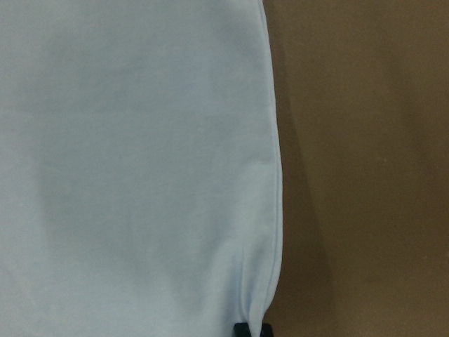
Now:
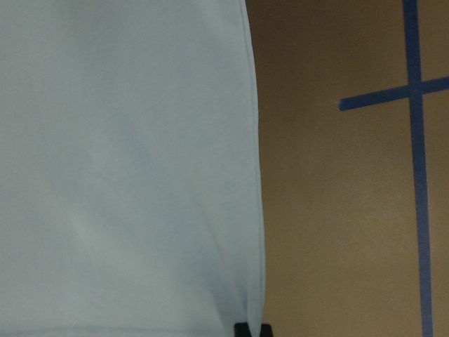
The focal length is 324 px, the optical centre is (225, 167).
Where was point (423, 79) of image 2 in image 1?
out of view
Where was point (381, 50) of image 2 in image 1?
out of view
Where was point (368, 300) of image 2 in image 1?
out of view
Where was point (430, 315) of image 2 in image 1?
out of view
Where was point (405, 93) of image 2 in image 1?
out of view
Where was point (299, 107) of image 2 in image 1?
[389, 258]
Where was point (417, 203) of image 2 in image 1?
out of view
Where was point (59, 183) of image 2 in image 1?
out of view
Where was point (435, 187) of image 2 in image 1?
out of view
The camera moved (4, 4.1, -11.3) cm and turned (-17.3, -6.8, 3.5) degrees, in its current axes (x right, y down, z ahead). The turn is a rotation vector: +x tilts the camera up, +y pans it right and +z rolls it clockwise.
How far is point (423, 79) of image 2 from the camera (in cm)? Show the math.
Same point in image 1: out of view, so can't triangulate
Depth ~ 25.1 cm
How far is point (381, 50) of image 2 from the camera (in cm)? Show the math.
Same point in image 1: out of view, so can't triangulate
Depth ~ 24.8 cm
